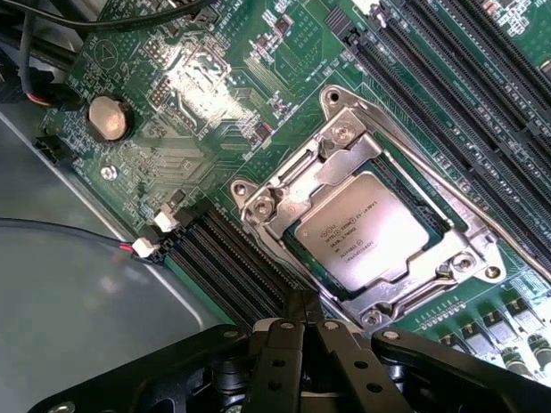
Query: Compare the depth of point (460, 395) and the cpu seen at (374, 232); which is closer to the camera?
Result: Point (460, 395)
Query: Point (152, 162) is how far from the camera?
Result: 169mm
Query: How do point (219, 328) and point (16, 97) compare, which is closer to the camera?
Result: Point (219, 328)
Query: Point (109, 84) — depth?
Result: 162mm
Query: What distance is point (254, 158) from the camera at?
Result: 155mm
